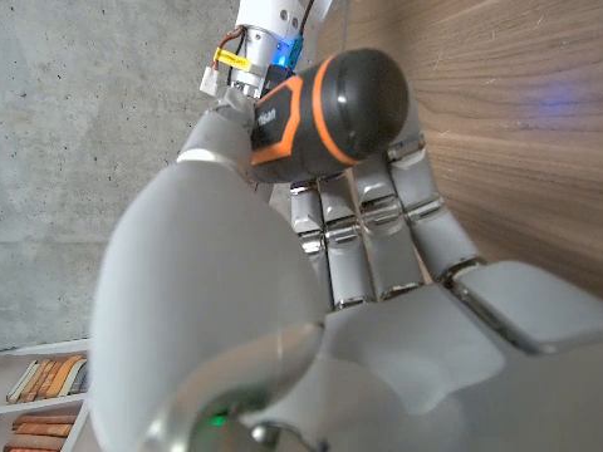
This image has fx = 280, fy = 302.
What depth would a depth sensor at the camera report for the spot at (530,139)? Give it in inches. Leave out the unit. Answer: 8.7
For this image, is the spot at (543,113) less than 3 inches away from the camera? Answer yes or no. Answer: No.
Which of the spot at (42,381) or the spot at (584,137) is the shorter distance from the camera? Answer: spot at (584,137)
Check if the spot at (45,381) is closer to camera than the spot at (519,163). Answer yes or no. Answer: No.
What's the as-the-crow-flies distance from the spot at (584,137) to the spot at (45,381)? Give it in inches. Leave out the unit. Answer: 37.6
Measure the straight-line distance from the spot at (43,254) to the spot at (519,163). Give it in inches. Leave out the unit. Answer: 42.7
